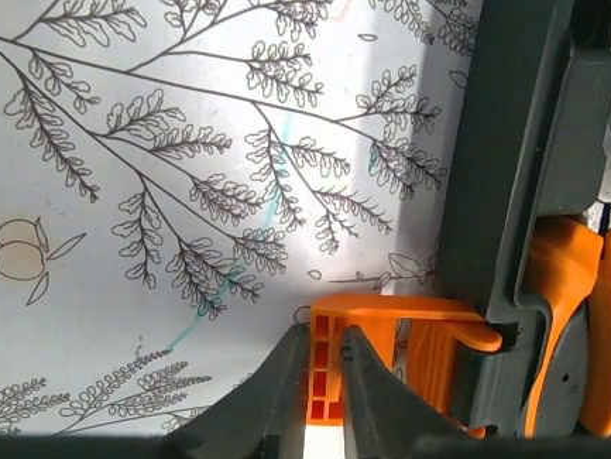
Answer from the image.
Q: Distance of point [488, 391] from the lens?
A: 5.5 inches
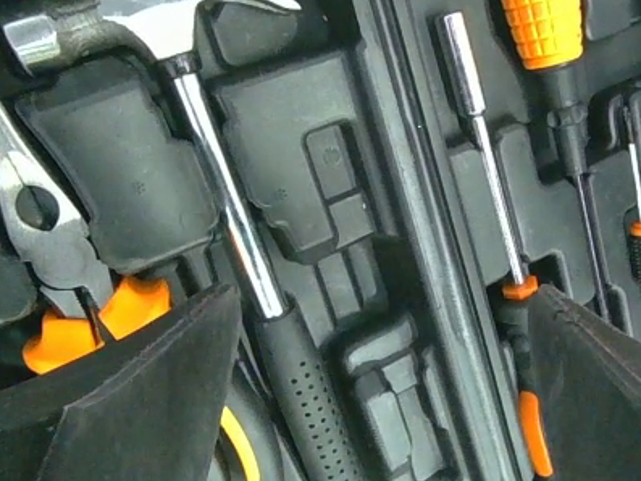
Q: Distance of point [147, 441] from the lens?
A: 3.9 inches
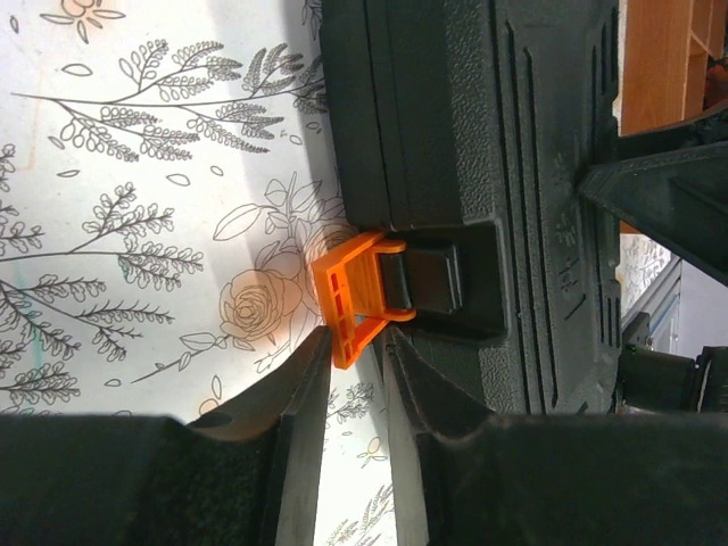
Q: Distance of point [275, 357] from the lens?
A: 6.6 inches
